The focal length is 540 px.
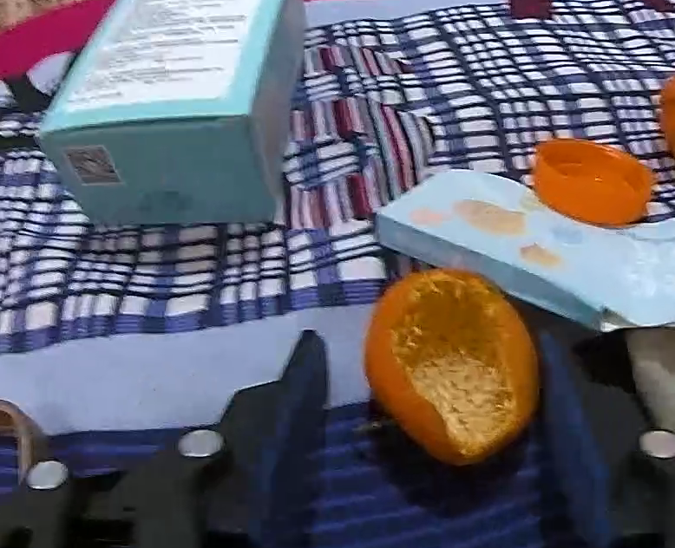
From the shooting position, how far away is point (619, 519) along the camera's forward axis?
61 millimetres

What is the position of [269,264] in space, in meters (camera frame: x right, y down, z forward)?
(-0.020, -0.002, 0.154)

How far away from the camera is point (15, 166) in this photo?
0.627 feet

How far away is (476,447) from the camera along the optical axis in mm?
100

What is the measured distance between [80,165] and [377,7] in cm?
15.7

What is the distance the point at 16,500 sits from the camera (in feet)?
0.218

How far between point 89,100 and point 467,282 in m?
0.119

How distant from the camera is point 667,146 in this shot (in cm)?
16.4

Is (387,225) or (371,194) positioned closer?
(387,225)

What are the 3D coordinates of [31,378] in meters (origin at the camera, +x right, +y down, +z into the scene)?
(-0.088, 0.032, 0.134)

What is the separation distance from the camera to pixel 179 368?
0.438ft

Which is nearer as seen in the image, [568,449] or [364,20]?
[568,449]

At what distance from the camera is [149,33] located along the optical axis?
157 millimetres

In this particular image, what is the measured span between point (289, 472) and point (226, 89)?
0.326 ft

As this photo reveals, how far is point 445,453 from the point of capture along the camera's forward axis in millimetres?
102

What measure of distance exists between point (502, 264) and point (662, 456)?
2.52 inches

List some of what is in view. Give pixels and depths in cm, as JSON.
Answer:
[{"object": "matt cardboard box", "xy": [672, 258], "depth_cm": 11.7}, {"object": "orange peel", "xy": [451, 364], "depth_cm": 10.8}]

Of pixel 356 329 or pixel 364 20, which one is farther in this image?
pixel 364 20
